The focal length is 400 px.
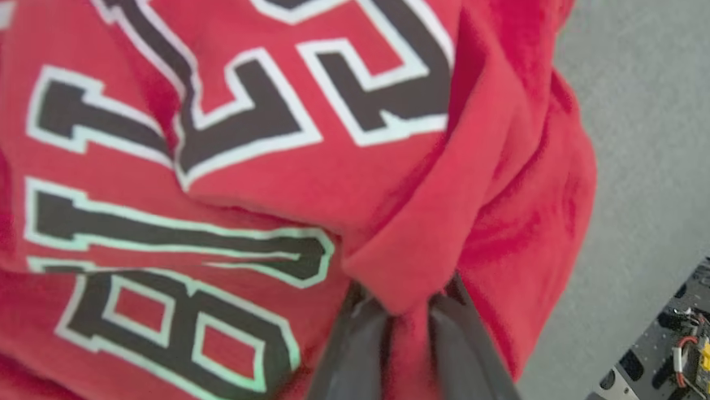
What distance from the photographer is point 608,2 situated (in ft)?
0.536

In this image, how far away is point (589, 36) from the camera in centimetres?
16.4

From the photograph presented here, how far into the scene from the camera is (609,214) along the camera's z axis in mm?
184

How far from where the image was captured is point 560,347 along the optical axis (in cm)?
19.2

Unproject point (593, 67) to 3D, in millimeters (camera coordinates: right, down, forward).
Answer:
(109, -61, 167)

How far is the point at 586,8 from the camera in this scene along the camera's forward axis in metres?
0.161

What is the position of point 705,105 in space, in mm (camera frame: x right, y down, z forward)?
(193, -52, 191)

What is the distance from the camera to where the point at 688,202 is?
20.1cm

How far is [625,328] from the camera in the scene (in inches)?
7.97

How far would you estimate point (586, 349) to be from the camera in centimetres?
19.7

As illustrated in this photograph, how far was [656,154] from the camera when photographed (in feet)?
0.610

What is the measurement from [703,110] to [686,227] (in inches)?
2.61

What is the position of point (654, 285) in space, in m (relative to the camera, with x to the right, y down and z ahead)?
(0.168, 0.049, 0.204)
